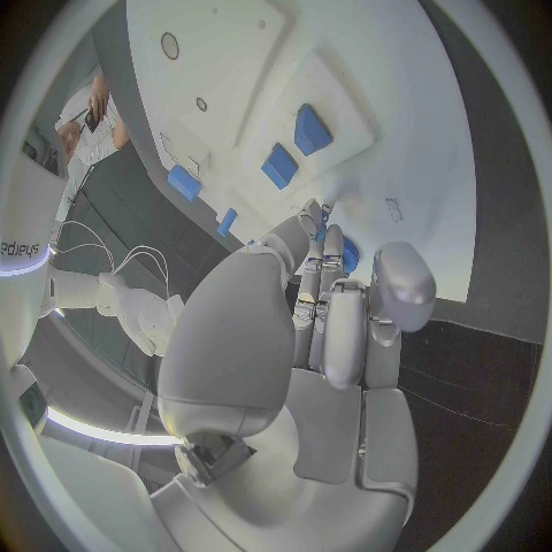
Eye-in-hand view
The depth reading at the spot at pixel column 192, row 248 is 116.5 cm.
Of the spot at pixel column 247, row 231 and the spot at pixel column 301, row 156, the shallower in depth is the spot at pixel column 301, row 156.
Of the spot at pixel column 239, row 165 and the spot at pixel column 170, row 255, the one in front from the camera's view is the spot at pixel column 239, row 165.
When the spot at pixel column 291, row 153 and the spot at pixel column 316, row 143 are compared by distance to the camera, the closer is the spot at pixel column 316, row 143.
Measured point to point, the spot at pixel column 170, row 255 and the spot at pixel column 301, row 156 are 133.4 cm apart.
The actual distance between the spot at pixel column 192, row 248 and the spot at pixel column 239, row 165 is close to 121.8 cm.
